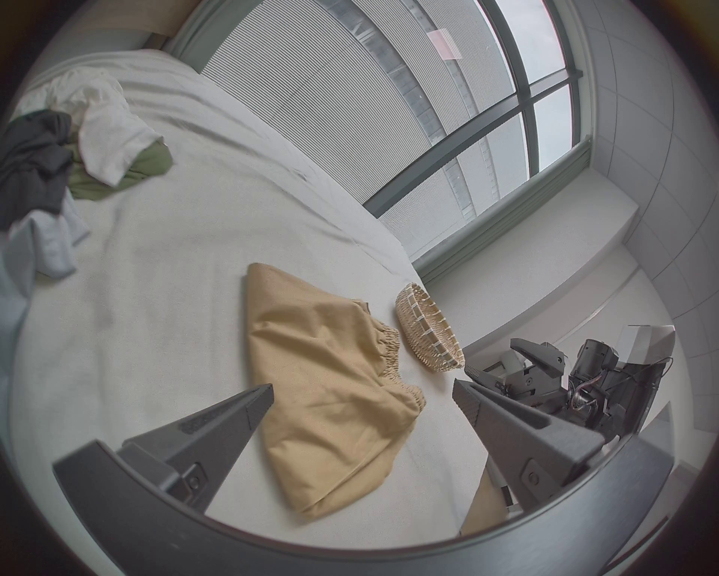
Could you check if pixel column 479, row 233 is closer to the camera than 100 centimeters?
No
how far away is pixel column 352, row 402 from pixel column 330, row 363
Straight line: 44 millimeters.
